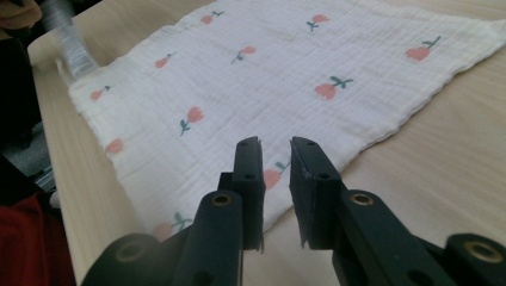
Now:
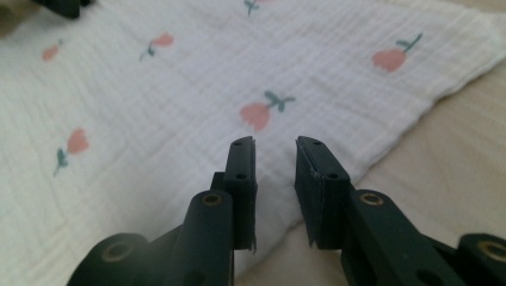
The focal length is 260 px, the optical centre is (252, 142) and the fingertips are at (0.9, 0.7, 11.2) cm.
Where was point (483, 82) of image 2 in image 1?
[486, 63]
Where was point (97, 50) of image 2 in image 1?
[197, 59]
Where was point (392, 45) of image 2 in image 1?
[419, 44]
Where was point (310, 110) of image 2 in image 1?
[365, 86]
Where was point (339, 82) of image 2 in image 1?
[383, 68]
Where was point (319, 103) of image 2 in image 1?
[370, 81]
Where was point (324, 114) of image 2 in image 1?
[374, 88]
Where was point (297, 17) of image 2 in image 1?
[347, 31]
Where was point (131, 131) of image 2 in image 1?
[236, 105]
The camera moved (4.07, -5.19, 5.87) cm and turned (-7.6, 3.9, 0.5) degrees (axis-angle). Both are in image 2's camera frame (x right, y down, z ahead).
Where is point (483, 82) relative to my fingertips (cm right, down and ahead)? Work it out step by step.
Same point in image 1: (486, 63)
Lens distortion: small
Without the rotation = (486, 63) rotated by (7.6, -3.9, -0.5) degrees = (465, 27)
Shift in y = 27 - 82 = -55 px
Pixels from centre = 27 - 142 = -115 px
Depth = (focal length * move down - pixels from centre * move ahead) / shift = (260 * (-5.19) - (-115) * 5.87) / (-55) = (-1349.4 - (-675.05)) / (-55) = -674.35 / (-55) = 12.3 cm
Right of the camera = (x - centre x) * depth / focal length = (483 - 252) * 12.3 / 260 = 10.9 cm
Down from the camera = (y - centre y) * depth / focal length = (82 - 142) * 12.3 / 260 = -2.8 cm
From the fingertips = (right, down, depth) - fingertips = (10.9, -2.8, 12.3) - (0.9, 0.7, 11.2) = (10.0, -3.5, 1.1) cm
Between the fingers? no
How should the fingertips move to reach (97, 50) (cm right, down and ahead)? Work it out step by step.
Same point in image 1: (197, 59)
Lens distortion: small
Without the rotation = (197, 59) rotated by (7.6, -3.9, -0.5) degrees = (174, 18)
Shift in x = 174 - 97 = 77 px
Pixels from centre = 174 - 252 = -78 px
Depth = (focal length * move right - pixels from centre * move ahead) / shift = (260 * 4.07 - (-78) * 5.87) / 77 = (1058.2 - (-457.86)) / 77 = 1516.06 / 77 = 19.7 cm
Right of the camera: about -11.9 cm
Down from the camera: about -7.1 cm
From the fingertips = (right, down, depth) - fingertips = (-11.9, -7.1, 19.7) - (0.9, 0.7, 11.2) = (-12.8, -7.8, 8.5) cm
Between the fingers? no
